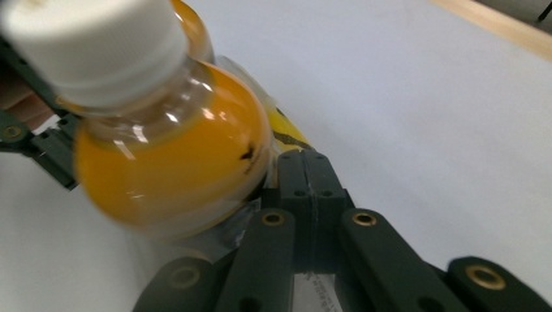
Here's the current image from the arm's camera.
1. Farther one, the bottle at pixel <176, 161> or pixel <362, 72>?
pixel <362, 72>
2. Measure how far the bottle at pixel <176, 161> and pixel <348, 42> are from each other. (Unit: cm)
~28 centimetres
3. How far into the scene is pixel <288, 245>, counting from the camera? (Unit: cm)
~6 centimetres
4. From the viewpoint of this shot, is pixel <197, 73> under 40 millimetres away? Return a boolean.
false
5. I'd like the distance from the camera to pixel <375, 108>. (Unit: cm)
~25 centimetres
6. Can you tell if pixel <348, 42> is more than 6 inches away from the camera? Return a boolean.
true
